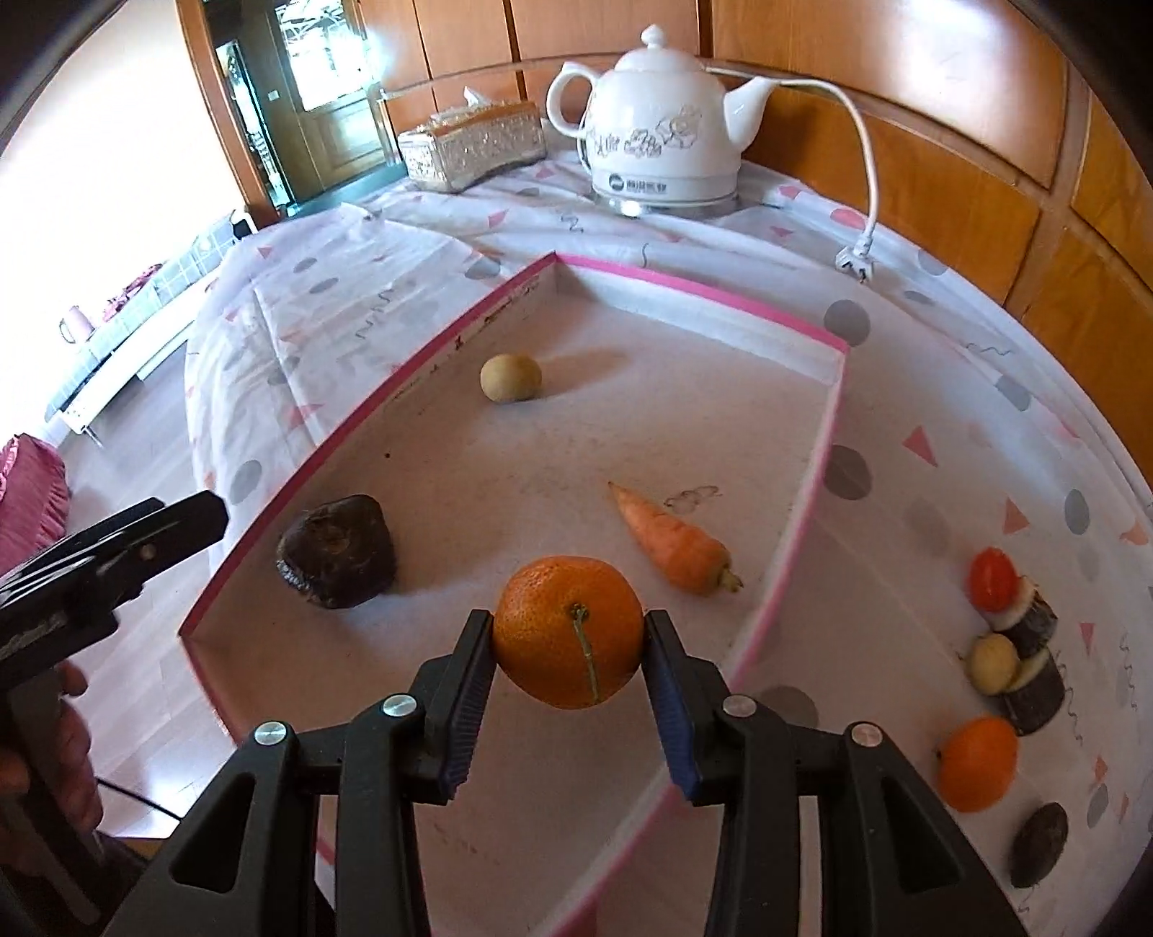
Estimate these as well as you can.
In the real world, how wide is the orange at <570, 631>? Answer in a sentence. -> The orange at <570, 631> is approximately 3.7cm in width.
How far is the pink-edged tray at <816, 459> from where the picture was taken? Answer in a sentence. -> The z-distance from the camera to the pink-edged tray at <816, 459> is 15.9cm.
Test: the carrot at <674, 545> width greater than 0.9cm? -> yes
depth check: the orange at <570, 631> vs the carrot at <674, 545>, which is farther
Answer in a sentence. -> Between the carrot at <674, 545> and the orange at <570, 631>, the one that lies farther from the camera is the carrot.
